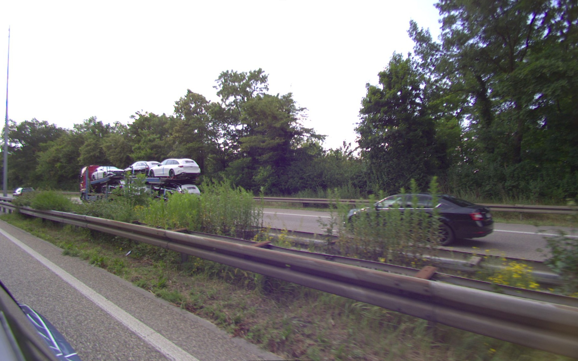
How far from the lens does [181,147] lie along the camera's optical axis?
35.9 meters

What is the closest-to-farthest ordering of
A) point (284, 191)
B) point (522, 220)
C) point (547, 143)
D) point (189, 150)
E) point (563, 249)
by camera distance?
1. point (563, 249)
2. point (522, 220)
3. point (547, 143)
4. point (284, 191)
5. point (189, 150)

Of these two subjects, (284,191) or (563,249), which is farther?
(284,191)

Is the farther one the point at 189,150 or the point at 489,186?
the point at 189,150

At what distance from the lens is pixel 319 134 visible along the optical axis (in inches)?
1073

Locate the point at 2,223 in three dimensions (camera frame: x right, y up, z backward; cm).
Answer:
(-1206, -181, -1287)

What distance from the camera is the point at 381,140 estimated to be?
19921 millimetres

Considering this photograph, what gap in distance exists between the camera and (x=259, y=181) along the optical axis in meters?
27.1

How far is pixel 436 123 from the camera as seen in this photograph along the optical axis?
20558 mm

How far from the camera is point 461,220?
8050mm

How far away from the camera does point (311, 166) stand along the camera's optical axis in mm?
26618

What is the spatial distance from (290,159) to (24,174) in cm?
8627

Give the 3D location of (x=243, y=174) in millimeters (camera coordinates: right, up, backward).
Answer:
(-4071, 501, -29451)

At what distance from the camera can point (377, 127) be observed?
65.8 ft

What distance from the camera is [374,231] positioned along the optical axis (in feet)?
37.4

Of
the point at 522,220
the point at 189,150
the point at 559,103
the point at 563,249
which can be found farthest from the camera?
the point at 189,150

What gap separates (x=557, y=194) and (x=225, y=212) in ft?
55.0

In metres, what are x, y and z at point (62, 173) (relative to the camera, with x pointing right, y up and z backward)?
(-43.44, 1.09, -58.72)

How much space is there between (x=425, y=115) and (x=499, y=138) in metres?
4.51

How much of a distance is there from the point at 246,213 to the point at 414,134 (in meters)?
16.2

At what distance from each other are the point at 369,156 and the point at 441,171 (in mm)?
4790

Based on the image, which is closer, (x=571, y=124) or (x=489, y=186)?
(x=571, y=124)

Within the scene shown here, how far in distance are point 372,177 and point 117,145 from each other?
38.7 m
